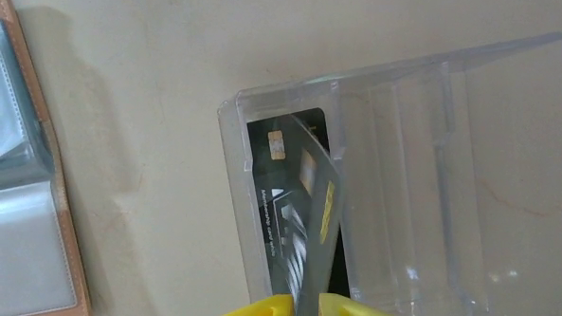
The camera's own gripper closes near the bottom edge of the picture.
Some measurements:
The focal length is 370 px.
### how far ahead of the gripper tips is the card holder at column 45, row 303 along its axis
6.5 centimeters.

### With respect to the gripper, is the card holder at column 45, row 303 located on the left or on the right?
Left.

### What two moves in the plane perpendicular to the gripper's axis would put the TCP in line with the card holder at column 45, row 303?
Left: 12.9 centimeters, then down: 6.4 centimeters.

